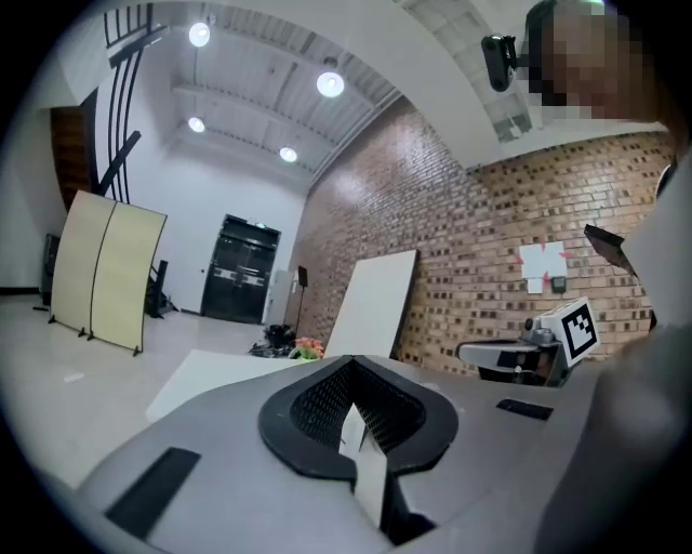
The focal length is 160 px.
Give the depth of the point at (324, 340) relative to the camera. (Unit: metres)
That's 2.481 m.
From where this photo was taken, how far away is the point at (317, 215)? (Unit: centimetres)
Around 426.5 cm.
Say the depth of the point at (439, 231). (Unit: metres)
About 1.335 m from the camera.
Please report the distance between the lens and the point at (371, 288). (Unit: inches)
The point at (371, 288) sits about 67.3 in away.
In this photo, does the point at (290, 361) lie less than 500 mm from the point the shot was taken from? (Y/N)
N
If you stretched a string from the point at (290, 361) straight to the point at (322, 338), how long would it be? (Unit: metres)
That's roughly 1.678 m.
